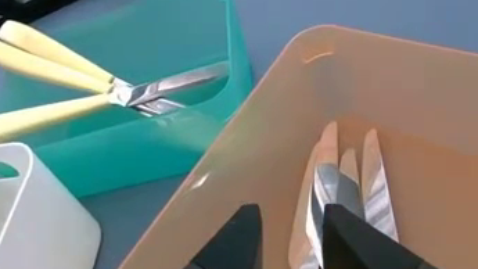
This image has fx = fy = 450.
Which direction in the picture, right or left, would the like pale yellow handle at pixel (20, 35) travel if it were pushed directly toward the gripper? Right
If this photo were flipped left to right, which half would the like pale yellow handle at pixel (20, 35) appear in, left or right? Right
